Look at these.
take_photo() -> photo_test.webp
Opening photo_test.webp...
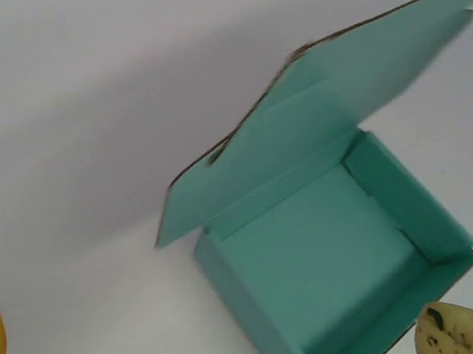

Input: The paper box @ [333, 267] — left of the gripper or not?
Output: No
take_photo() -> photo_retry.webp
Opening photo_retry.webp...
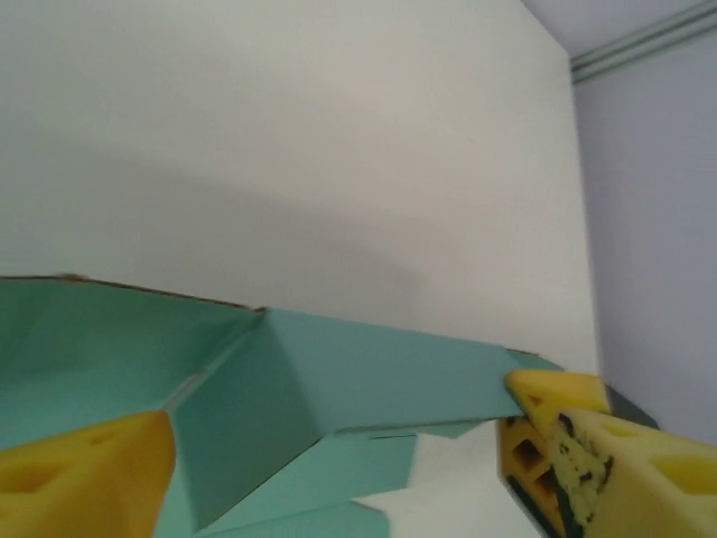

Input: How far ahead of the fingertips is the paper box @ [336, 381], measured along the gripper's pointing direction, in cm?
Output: 2.4 cm
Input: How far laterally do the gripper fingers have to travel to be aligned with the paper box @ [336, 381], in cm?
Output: Left by 0.7 cm
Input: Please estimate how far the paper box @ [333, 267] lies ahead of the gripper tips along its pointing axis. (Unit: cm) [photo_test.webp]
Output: 15.4 cm
